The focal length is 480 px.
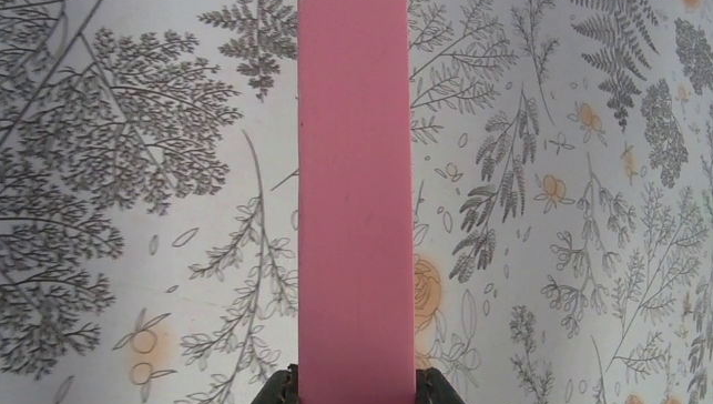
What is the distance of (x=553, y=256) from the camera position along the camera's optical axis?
0.791 ft

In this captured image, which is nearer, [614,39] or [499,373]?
[499,373]

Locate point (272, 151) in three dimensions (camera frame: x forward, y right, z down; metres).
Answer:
(0.168, -0.030, -0.018)

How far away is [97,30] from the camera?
5.67 inches

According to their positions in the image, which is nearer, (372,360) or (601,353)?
(372,360)

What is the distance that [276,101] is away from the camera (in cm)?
17.3

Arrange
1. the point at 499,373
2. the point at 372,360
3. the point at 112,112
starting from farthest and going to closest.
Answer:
the point at 499,373 → the point at 112,112 → the point at 372,360

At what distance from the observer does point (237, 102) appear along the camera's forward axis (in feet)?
0.54

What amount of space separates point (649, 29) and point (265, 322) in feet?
1.07

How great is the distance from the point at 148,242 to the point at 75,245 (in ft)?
0.06

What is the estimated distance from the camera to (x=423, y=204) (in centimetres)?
20.1

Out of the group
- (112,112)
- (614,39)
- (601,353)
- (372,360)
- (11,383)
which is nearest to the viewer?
(372,360)

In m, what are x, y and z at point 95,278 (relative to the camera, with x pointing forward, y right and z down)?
(0.133, -0.074, 0.022)

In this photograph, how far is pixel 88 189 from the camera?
136 mm

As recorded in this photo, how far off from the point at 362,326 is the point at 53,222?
0.09m

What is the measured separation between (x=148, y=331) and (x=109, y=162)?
0.05 metres

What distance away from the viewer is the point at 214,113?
0.16 meters

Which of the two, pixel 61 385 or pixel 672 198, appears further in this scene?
pixel 672 198

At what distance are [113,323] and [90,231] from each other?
27 millimetres

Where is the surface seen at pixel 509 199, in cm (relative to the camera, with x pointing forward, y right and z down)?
(23.0, 7.3, -0.1)

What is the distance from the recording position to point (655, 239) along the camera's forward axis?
29.5 centimetres

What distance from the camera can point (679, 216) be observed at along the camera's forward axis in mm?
315

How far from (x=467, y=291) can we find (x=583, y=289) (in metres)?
0.08
